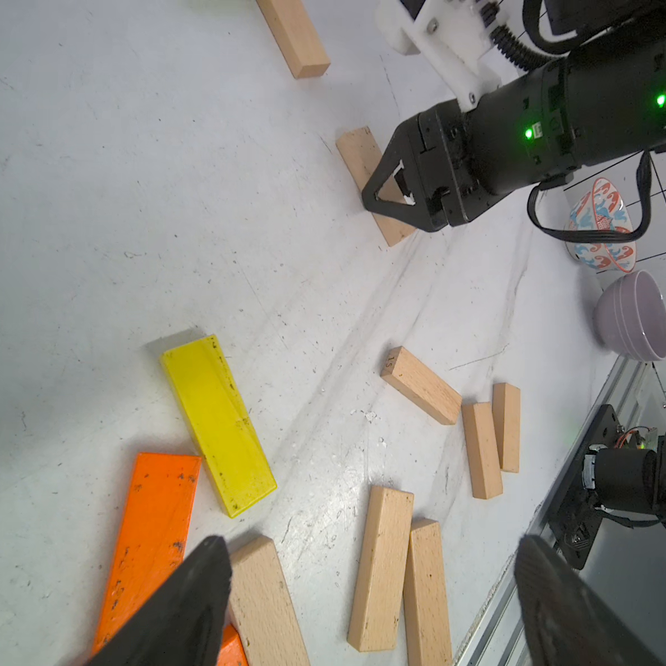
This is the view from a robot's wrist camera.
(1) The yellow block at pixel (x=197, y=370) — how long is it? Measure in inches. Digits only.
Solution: 3.5
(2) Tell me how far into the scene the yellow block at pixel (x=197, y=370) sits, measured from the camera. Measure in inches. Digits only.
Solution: 7.9
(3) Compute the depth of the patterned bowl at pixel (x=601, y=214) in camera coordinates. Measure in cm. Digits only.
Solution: 48.3
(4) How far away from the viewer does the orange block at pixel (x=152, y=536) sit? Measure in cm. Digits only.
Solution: 17.6
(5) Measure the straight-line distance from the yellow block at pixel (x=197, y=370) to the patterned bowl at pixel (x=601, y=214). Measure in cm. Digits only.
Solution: 50.9
